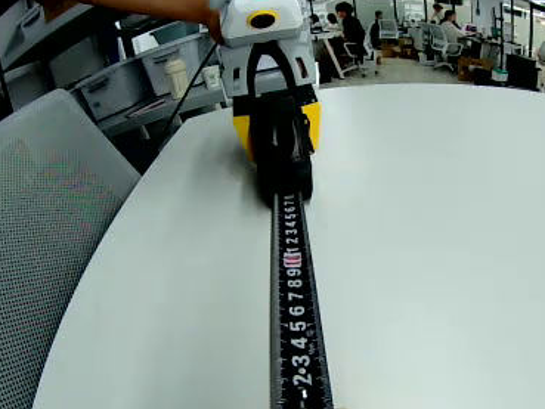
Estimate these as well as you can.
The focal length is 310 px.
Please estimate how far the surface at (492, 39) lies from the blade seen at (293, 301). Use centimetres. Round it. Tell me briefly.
Close to 565 centimetres.
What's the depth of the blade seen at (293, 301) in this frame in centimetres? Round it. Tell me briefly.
Somewhere near 16 centimetres.
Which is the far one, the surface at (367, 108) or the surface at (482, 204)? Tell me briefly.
The surface at (367, 108).
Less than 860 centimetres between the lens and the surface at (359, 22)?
Yes.
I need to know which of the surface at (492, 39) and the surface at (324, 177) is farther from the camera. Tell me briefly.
Probably the surface at (492, 39).
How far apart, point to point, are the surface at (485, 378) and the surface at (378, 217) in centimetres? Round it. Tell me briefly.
14 centimetres
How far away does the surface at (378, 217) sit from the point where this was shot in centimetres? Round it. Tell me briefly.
Close to 23 centimetres.
